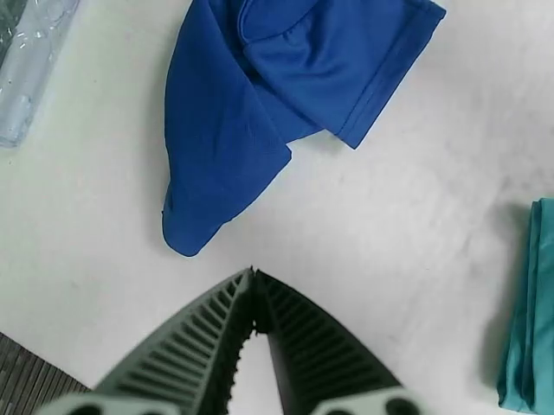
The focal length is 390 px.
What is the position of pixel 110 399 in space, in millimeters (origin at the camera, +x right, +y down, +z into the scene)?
(-31, 35, 72)

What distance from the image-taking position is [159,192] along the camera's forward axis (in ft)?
1.028

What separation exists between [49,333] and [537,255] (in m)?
0.376

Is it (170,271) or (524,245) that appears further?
(170,271)

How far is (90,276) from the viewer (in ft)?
1.064

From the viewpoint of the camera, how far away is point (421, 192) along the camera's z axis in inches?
10.81

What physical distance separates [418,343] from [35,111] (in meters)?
0.358

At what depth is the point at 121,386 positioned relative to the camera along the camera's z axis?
0.256 ft

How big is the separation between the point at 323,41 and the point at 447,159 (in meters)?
0.117

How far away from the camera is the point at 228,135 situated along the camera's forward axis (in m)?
0.249

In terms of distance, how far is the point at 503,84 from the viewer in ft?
0.869

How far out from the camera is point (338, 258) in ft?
0.936

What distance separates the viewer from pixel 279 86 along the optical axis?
24.9 cm

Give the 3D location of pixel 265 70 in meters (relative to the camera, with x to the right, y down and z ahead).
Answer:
(-0.008, -0.087, 0.247)

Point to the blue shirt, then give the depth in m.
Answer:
(268, 95), 0.252 m

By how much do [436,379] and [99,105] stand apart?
33.2 centimetres

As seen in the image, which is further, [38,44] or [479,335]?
[38,44]
